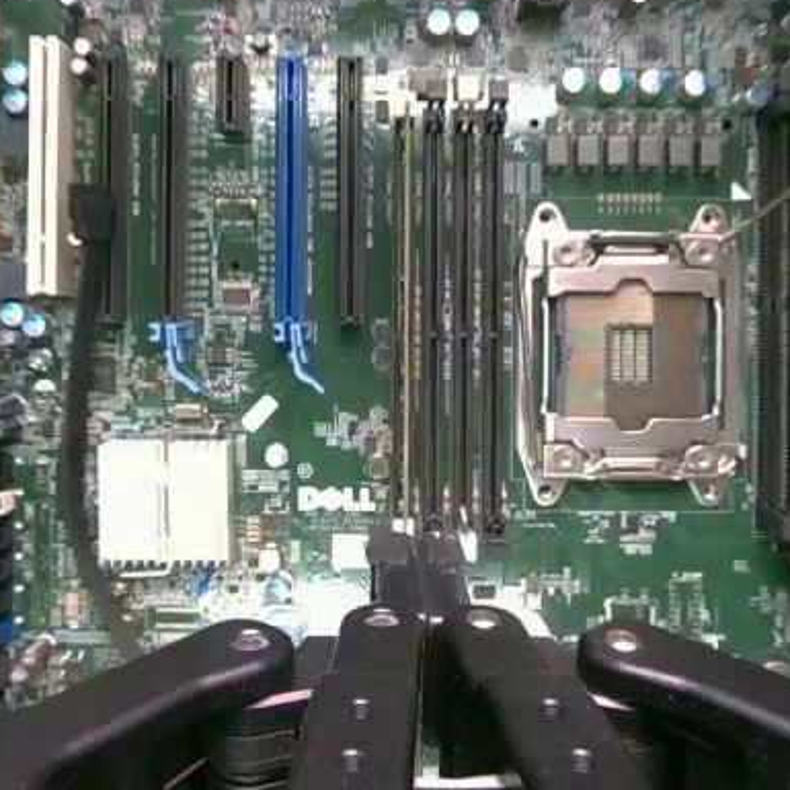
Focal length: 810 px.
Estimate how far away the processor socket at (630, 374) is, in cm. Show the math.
Physical span ≈ 8.3 cm
Edge pixels: (630, 232), (630, 479)
Span in the image = 479 − 232 = 247 px
Depth = focal length × physical span / span in the image = 810 × 8.3 / 247 = 27.2 cm
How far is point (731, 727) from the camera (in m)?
0.088
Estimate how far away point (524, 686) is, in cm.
9.1
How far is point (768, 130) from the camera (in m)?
0.274
